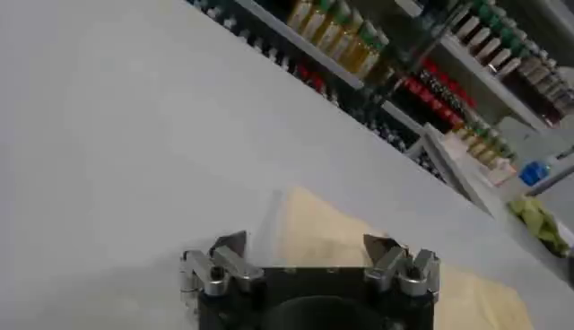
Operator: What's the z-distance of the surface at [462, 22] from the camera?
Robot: Looks like 1.229 meters.
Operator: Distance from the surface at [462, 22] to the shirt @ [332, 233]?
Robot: 1.336 meters or so.
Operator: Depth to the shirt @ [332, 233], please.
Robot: 0.303 meters, roughly.
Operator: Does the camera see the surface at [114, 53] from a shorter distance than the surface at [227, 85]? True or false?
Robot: true
